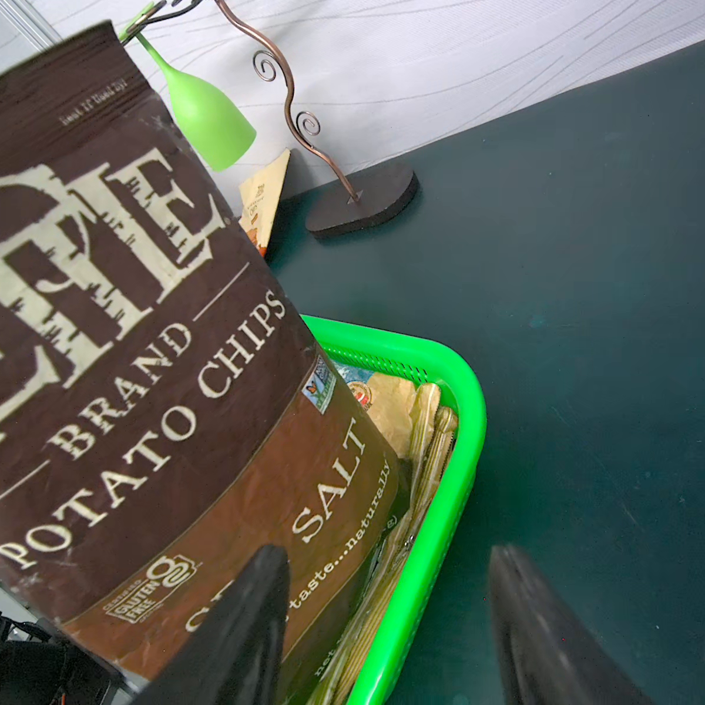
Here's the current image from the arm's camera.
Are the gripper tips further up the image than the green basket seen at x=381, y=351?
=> no
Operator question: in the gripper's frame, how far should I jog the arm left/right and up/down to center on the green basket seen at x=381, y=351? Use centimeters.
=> 0.1 cm to the left and 6.6 cm down
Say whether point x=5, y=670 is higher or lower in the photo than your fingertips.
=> lower
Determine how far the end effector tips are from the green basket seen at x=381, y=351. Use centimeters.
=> approx. 24.2 cm
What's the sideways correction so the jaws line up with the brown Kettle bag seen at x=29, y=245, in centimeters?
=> 13.3 cm to the left
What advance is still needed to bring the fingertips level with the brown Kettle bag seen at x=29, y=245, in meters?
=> approx. 0.083 m
